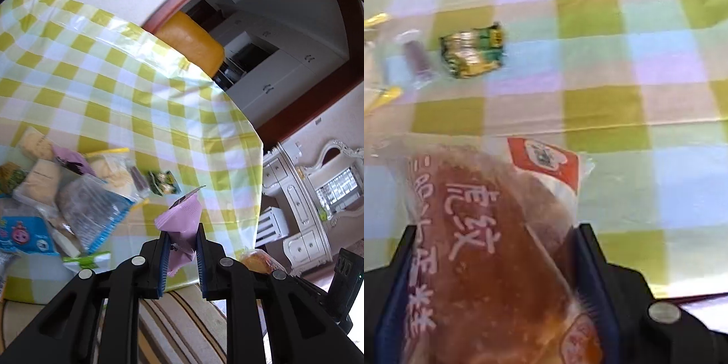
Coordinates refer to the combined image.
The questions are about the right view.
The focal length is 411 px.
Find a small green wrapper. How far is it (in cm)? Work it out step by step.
Pixel: (474, 50)
Edges: (442, 60), (504, 45)
Apparent span = √((504 − 442)² + (60 − 45)²) = 64 px
Real span ≈ 4.9 cm
Depth = focal length × real span / apparent span = 411 × 4.9 / 64 = 31.5 cm
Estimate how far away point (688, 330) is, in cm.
6.9
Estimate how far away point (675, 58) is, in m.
0.29
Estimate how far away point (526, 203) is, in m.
0.12
